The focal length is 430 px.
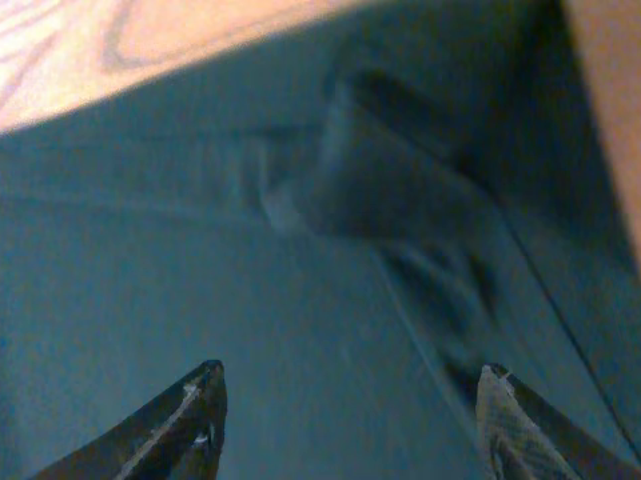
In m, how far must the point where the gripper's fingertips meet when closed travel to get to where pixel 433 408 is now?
0.082

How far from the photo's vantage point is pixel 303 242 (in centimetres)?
18.6

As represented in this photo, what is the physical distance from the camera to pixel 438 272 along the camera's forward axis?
16.0 cm

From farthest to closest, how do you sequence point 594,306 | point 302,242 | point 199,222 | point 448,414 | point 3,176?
point 3,176 → point 199,222 → point 302,242 → point 448,414 → point 594,306

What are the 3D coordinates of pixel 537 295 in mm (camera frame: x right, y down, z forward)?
(75, 19, 145)

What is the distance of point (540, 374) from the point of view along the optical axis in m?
0.145

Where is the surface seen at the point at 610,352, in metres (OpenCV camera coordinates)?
(0.096, 0.037, 0.135)

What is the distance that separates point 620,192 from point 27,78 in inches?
12.33

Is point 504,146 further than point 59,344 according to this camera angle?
No

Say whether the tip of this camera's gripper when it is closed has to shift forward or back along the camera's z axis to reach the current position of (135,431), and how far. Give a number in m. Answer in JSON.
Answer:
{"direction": "back", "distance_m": 0.029}

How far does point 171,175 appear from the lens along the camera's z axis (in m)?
0.218

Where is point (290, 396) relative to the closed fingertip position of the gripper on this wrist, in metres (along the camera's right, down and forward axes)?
(-0.020, 0.034, 0.097)

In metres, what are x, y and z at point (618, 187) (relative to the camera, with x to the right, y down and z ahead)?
(0.097, -0.017, 0.132)

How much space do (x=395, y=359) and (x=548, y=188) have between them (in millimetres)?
85

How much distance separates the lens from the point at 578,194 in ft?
0.453

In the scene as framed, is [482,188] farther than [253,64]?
No

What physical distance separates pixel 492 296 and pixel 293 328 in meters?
0.085

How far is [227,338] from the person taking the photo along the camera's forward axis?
0.206 meters

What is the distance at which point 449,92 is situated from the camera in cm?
15.6

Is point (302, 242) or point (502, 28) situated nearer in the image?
point (502, 28)

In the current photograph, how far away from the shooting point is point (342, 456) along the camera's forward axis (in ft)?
0.593

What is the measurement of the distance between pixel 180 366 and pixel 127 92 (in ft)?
0.468

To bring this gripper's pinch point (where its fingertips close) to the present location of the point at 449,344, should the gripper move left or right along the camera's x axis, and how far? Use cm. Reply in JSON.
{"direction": "right", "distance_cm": 4.1}

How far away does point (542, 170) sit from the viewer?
5.62 inches

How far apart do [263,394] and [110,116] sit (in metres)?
0.164

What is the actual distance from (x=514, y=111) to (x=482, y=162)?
0.066 feet

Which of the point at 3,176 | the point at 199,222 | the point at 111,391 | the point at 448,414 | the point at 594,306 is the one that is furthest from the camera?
the point at 3,176
